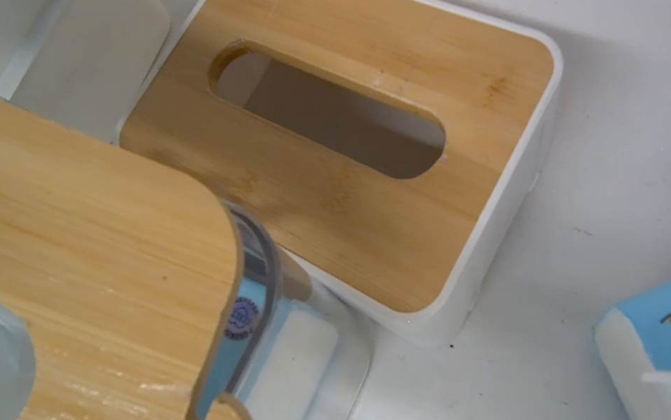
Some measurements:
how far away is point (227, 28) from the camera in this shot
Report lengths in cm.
Approximately 24.4 cm
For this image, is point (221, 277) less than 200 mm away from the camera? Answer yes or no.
Yes
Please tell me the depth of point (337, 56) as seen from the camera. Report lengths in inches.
Approximately 8.5 in
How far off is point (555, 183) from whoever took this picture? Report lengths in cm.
Approximately 21.9 cm
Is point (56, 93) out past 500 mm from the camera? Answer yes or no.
No
